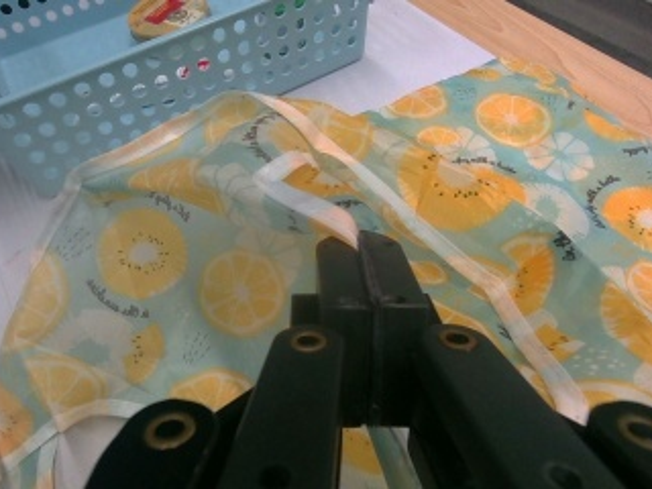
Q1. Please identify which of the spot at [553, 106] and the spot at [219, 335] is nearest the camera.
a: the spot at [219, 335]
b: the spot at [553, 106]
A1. a

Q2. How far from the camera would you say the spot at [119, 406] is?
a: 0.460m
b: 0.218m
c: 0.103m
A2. b

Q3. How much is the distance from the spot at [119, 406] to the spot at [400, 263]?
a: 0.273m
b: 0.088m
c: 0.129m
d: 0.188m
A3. d

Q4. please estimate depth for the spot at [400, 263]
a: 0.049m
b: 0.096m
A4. b

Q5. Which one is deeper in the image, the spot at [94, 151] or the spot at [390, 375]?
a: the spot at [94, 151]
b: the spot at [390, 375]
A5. a

